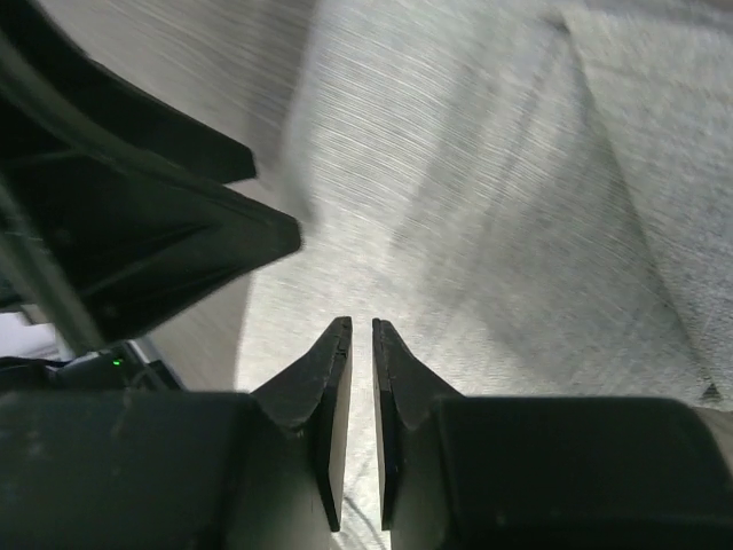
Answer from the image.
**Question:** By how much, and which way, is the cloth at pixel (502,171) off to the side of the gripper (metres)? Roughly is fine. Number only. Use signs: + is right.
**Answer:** 0.05

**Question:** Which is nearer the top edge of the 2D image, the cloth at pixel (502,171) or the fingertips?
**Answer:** the cloth at pixel (502,171)

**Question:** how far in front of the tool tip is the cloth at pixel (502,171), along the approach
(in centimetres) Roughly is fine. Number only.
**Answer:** 4

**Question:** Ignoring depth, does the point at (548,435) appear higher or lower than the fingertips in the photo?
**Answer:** lower

